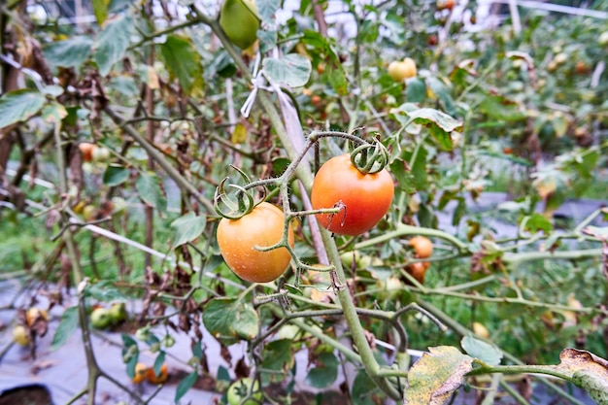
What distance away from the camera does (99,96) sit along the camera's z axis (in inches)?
28.5

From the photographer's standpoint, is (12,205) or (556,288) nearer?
(12,205)

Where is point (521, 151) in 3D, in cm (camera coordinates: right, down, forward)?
(121, -29, 205)

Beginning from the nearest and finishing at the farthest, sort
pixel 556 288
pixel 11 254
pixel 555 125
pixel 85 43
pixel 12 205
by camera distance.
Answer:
pixel 85 43 → pixel 12 205 → pixel 556 288 → pixel 555 125 → pixel 11 254

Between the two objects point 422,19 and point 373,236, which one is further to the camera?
point 422,19

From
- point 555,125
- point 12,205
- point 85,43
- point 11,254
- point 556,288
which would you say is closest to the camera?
point 85,43

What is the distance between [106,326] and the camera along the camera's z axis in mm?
1358

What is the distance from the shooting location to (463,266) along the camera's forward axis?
1.64m

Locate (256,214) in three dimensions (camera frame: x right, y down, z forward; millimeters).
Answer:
(-45, 11, 351)

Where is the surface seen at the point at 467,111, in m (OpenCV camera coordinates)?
(0.35, -0.19, 0.78)

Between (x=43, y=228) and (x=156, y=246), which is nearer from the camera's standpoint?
(x=156, y=246)

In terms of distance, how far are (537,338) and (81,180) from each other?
53.0 inches

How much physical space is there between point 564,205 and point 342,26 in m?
2.07

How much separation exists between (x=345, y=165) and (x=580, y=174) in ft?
3.54

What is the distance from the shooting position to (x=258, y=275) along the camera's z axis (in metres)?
0.36

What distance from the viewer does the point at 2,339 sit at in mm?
1329

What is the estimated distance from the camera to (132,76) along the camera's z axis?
1024 millimetres

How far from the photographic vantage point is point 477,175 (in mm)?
1118

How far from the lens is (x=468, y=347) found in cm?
42

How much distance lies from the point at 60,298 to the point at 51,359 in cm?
53

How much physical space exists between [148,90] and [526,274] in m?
1.60

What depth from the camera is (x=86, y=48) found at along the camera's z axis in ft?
2.36

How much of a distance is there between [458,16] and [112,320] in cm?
216
